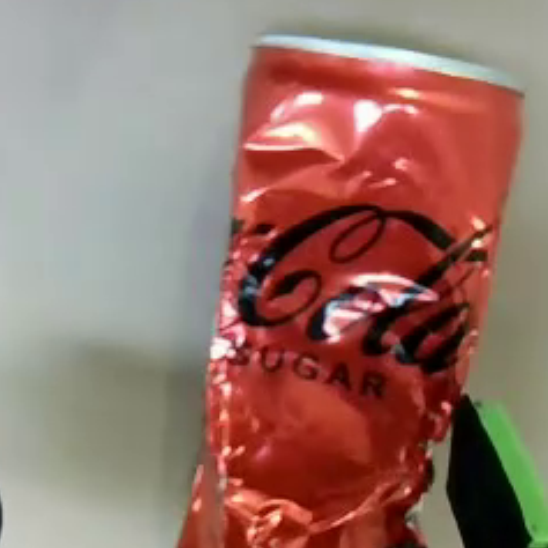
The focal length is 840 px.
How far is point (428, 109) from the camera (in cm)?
12.5
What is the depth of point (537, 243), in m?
0.173
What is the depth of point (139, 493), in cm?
19.3
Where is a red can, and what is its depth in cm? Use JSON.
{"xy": [373, 167], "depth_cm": 12.7}
